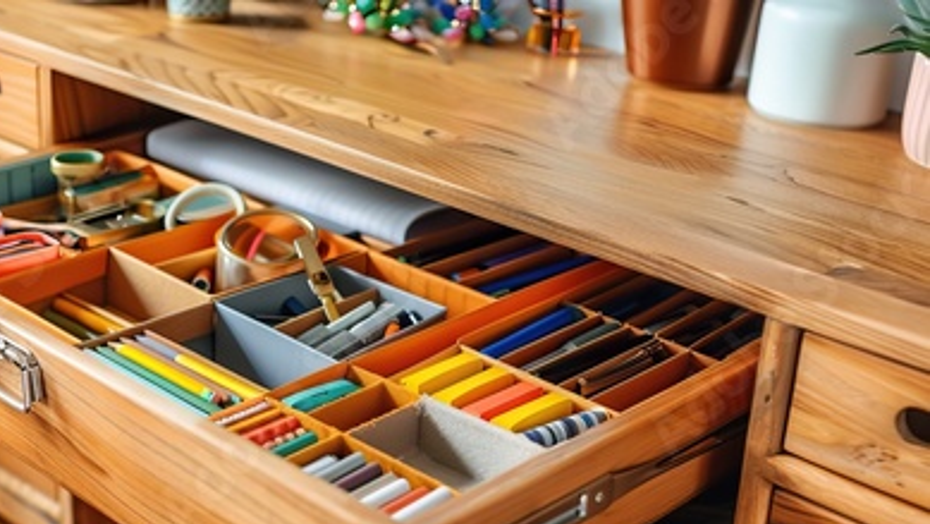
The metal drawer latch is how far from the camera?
1.58 metres
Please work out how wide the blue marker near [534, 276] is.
0.01 metres
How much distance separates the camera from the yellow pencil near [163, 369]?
1.61 metres
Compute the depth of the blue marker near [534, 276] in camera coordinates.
1.78 metres
